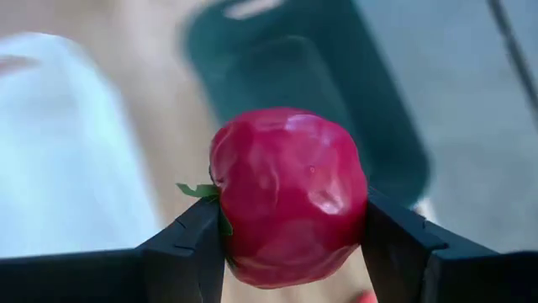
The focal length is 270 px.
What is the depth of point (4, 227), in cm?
22.9
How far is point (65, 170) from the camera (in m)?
0.240
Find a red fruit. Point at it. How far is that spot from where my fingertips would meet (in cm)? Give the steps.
Where the fingertips would meet: at (300, 198), depth ≈ 10.9 cm
Red fruit: at (288, 175), depth ≈ 7.9 cm
Ahead = object depth − fingertip depth = 7.9 − 10.9 = -3.0 cm
Right of the fingertips ≈ -0.6 cm
Down from the fingertips ≈ -1.2 cm
Total distance = √(ahead² + right² + down²) = √((-3.0)² + (-0.6)² + (-1.2)²) = 3.3 cm
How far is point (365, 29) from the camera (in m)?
0.212
